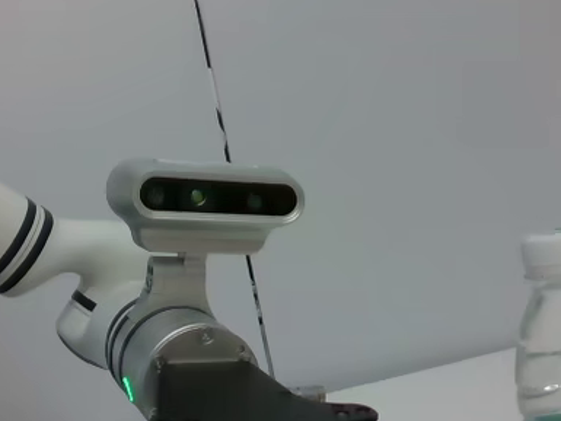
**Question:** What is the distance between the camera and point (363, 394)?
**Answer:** Roughly 32.9 in.

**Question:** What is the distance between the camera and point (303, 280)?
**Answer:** Roughly 34.8 in.

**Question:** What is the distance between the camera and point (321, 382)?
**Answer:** Roughly 35.0 in.

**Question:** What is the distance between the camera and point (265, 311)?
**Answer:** Roughly 34.6 in.

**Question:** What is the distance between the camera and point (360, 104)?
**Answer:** Roughly 34.7 in.

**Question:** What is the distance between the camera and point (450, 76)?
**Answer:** Roughly 35.2 in.

